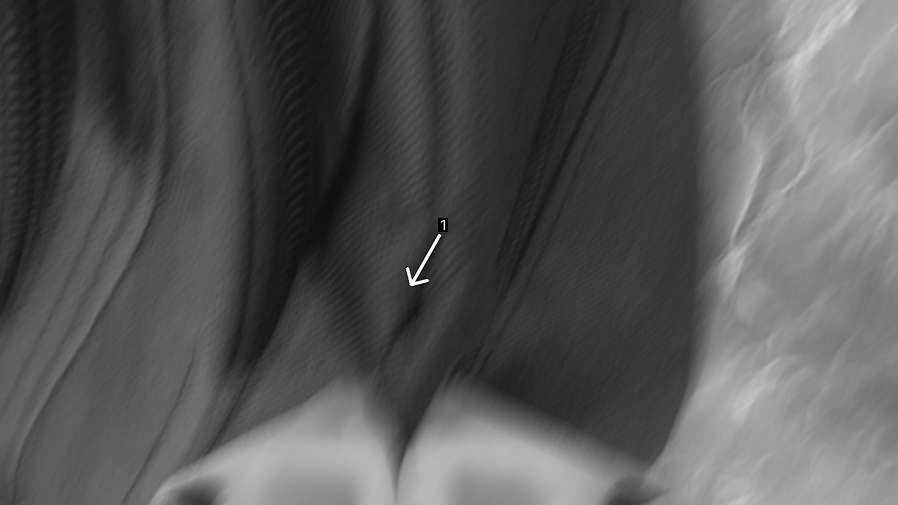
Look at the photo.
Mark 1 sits 2.7 cm from the gripper's fingertips.
